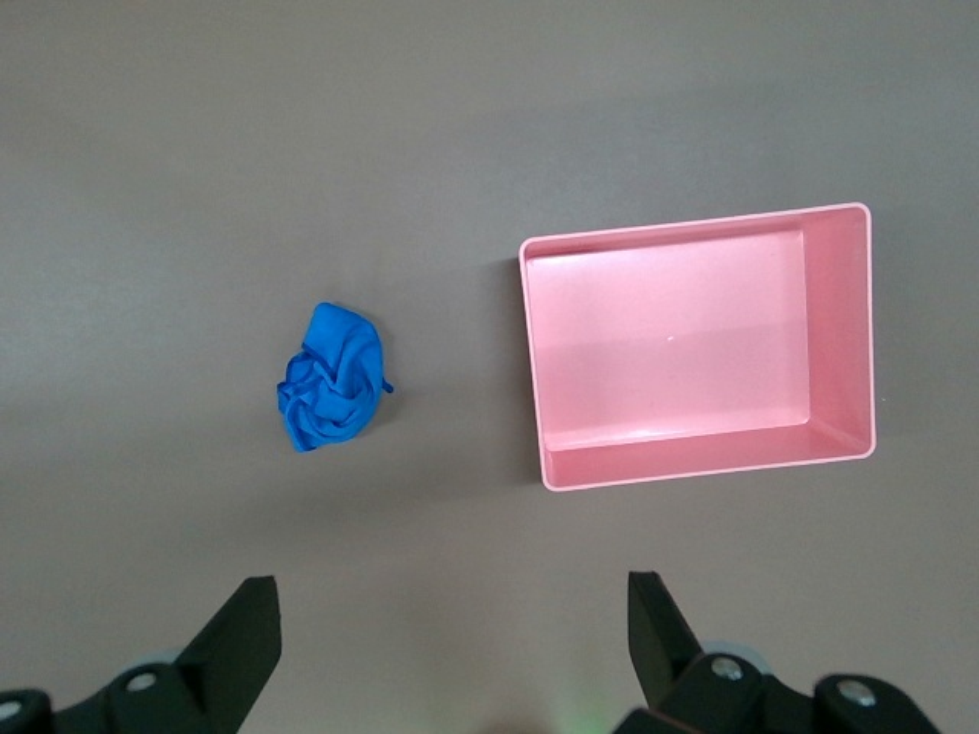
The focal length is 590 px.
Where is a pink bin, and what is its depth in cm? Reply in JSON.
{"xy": [701, 347], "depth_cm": 64.2}
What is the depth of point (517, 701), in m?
0.709
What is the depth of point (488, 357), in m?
0.649
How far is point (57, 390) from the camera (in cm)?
65.8
